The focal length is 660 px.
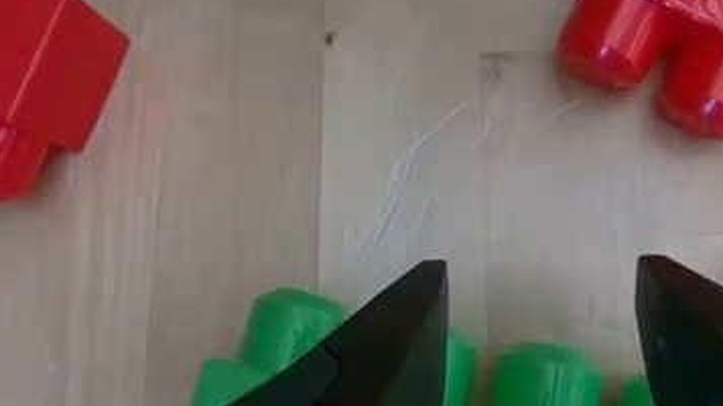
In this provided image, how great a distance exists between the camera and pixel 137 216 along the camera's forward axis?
0.654 ft

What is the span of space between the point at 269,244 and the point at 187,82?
5.6cm

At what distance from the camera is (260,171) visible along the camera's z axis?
195mm

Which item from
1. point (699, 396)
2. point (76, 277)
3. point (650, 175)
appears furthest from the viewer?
point (76, 277)

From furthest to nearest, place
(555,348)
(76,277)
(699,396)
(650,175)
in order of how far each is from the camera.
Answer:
(76,277), (650,175), (555,348), (699,396)

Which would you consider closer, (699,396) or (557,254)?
(699,396)

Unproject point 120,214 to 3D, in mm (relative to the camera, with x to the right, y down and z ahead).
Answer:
(-67, 3, 200)

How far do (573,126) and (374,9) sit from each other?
7.0 cm

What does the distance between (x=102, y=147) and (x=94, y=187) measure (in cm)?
1.2

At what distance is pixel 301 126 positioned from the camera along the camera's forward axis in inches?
7.71

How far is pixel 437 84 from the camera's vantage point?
0.627ft

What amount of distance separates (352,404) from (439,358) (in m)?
0.039

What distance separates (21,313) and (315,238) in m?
0.083

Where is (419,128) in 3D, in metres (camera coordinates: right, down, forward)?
(0.017, -0.022, 0.190)

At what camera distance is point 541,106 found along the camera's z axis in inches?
7.26

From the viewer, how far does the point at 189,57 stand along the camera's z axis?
0.207m

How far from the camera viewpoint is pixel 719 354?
69mm

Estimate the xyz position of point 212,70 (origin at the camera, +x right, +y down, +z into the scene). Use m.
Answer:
(-0.043, -0.040, 0.205)

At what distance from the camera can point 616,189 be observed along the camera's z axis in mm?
176

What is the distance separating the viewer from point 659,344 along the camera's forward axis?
8.6 centimetres

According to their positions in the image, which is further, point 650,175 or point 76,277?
point 76,277

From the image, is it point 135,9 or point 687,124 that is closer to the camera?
point 687,124

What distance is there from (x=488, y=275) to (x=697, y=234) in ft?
0.195
